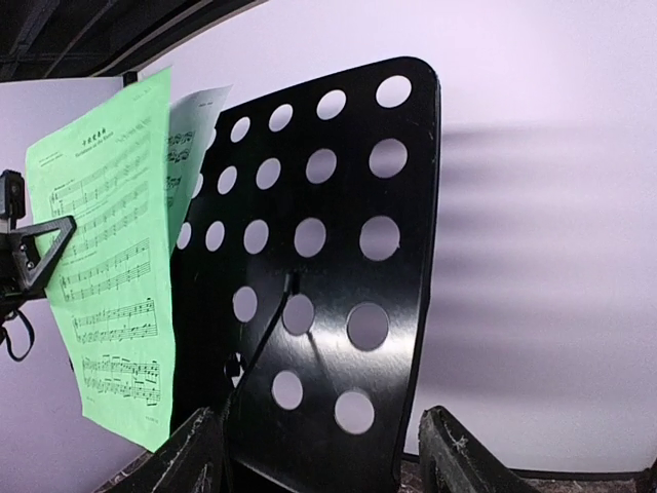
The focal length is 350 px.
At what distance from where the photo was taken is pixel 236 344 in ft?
0.694

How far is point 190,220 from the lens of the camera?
10.52 inches

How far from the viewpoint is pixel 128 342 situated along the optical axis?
0.753 ft

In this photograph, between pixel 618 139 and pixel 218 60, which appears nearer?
pixel 618 139

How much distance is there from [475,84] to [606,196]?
9.77 inches

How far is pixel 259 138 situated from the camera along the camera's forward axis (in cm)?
24.0

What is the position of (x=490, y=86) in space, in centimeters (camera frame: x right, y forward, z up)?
(23.7, 41.5, 22.3)

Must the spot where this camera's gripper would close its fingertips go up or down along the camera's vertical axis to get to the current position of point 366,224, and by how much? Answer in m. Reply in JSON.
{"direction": "up", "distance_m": 0.064}

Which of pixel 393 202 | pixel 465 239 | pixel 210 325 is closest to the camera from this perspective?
pixel 393 202

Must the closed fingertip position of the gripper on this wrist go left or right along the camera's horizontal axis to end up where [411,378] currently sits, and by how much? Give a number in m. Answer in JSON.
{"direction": "right", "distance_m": 0.041}

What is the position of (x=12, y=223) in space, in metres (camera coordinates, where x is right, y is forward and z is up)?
(-0.337, 0.286, 0.027)

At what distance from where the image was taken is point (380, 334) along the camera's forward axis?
0.160 metres

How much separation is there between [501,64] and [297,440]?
0.495m

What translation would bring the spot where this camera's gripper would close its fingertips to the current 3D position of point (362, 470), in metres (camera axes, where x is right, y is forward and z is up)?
(0.021, 0.055, -0.058)

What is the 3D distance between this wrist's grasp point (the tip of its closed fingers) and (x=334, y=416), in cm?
7.9

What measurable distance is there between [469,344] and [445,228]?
0.207 metres

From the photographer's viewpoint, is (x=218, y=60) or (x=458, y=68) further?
(x=218, y=60)

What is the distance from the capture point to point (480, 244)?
499 millimetres

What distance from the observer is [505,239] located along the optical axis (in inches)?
18.78

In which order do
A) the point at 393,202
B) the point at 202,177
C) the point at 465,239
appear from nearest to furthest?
the point at 393,202 < the point at 202,177 < the point at 465,239

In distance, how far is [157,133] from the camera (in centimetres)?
24.3

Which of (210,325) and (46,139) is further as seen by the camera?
(46,139)

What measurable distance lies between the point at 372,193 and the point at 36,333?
77.5 cm

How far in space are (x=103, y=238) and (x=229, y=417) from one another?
0.573 ft

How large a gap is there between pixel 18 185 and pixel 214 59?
1.532 ft

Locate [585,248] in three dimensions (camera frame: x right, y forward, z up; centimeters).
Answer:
(39.2, 41.6, -0.1)

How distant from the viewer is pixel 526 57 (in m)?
0.373
